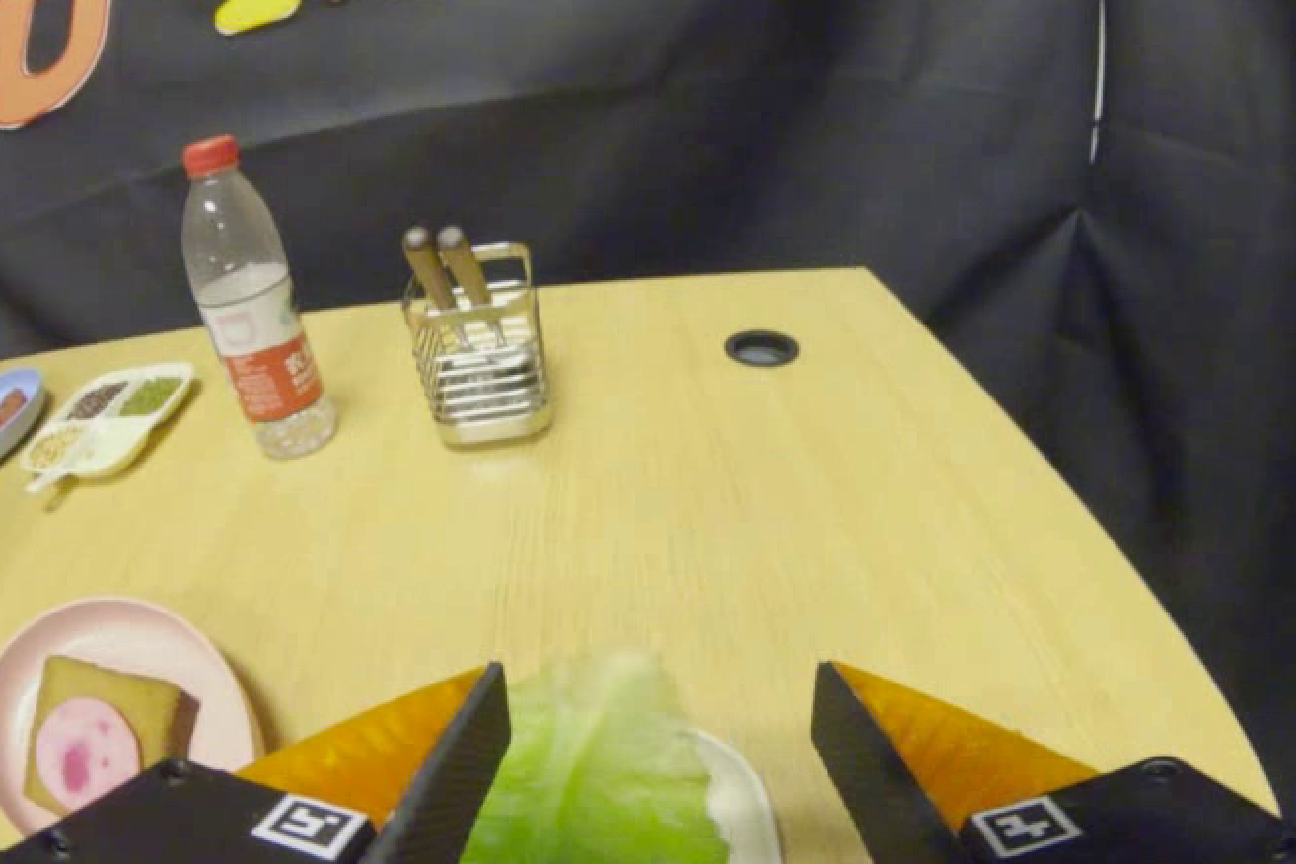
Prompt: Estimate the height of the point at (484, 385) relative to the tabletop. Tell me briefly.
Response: It's 4.4 cm up.

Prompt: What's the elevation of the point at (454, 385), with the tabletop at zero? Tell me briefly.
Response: It's 4.6 cm up.

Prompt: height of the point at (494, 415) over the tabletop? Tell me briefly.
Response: Its height is 2.5 cm.

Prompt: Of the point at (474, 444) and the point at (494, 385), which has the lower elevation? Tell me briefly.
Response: The point at (474, 444) is lower.

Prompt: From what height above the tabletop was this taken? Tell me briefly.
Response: It's 24.8 cm up.

